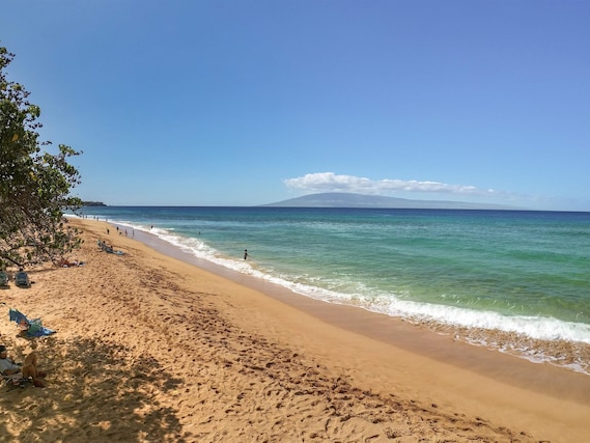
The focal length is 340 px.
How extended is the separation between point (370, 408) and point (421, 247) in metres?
31.5

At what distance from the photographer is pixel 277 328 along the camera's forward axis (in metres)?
12.9

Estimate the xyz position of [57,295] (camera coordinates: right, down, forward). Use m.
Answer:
(-9.84, 3.06, 14.23)

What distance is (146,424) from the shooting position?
6650mm

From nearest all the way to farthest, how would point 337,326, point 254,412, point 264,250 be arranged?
point 254,412, point 337,326, point 264,250

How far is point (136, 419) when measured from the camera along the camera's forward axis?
22.2 ft

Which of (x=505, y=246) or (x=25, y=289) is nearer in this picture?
(x=25, y=289)

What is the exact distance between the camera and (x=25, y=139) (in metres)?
6.77

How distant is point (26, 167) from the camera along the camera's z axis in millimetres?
6764

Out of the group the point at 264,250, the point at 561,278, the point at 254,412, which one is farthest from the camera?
the point at 264,250

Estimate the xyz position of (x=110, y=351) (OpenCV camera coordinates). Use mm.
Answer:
(-5150, 3621, 9571)

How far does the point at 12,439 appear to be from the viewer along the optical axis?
6.02m

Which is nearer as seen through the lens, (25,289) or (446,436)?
(446,436)

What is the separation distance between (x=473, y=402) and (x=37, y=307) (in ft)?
47.3

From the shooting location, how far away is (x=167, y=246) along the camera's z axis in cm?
3932

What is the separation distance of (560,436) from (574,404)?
6.21 feet

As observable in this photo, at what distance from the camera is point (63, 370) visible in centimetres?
832

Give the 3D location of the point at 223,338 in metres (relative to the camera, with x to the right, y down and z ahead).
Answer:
(-2.35, 3.86, 11.28)

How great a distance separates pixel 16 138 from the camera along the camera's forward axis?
6048 millimetres

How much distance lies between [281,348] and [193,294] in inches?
294

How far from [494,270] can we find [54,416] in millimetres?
26105

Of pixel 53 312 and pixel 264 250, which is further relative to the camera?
pixel 264 250

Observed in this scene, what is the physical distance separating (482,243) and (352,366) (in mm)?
38891
